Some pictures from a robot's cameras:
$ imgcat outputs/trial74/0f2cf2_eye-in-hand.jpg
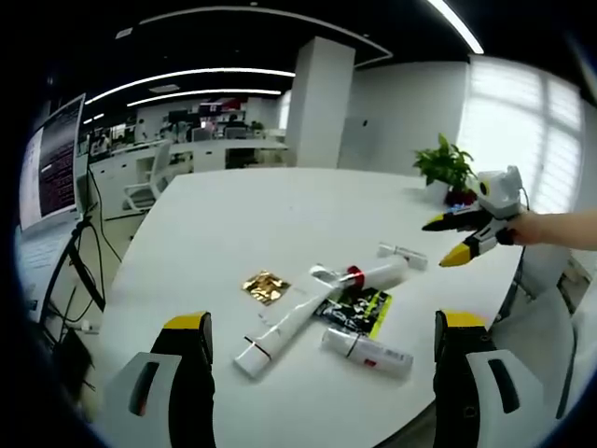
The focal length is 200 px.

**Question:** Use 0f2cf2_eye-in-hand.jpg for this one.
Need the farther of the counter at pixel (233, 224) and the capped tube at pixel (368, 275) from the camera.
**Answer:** the counter

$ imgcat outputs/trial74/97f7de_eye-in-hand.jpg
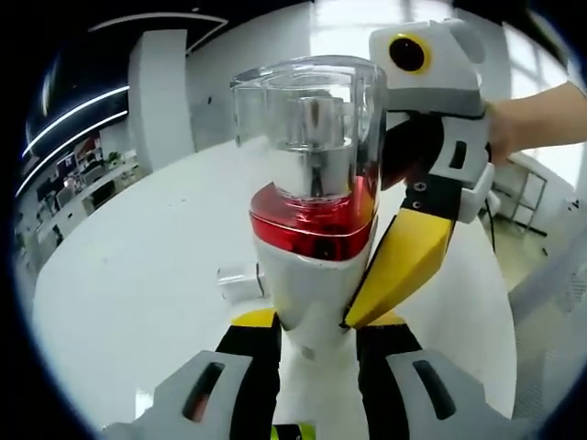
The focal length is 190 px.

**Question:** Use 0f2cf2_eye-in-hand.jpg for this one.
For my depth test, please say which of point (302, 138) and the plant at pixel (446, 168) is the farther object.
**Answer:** point (302, 138)

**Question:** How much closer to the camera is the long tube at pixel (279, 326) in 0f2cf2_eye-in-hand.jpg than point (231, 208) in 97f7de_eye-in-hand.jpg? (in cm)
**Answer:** 10 cm

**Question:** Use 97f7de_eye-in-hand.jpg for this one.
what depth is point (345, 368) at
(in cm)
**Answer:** 12 cm

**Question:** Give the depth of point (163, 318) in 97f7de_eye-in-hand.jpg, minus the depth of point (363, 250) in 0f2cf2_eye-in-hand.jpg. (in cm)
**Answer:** -31 cm

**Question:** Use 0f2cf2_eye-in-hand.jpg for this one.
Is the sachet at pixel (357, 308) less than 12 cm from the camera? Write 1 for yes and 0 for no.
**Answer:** 0

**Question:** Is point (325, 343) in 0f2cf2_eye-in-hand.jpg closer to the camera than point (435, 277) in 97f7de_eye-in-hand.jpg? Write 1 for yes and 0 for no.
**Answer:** 0

